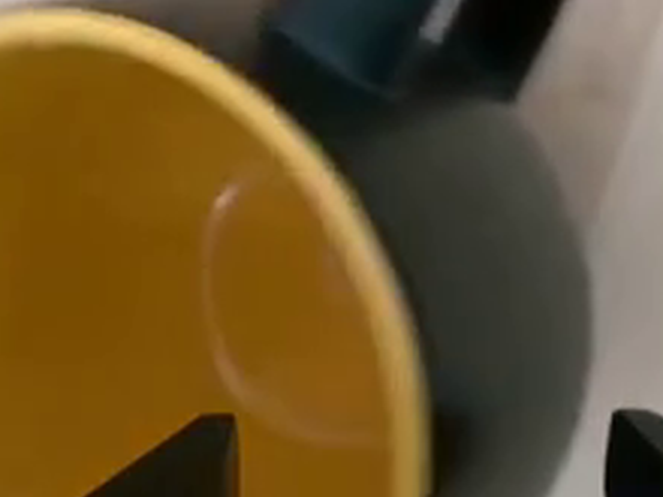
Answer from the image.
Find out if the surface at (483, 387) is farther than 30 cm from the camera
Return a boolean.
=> false
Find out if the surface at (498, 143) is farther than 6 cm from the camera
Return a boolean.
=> true
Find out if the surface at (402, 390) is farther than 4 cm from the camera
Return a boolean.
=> true
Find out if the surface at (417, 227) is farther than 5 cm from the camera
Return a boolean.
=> true
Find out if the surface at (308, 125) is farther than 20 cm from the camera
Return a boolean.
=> false
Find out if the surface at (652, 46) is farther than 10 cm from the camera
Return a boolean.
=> true
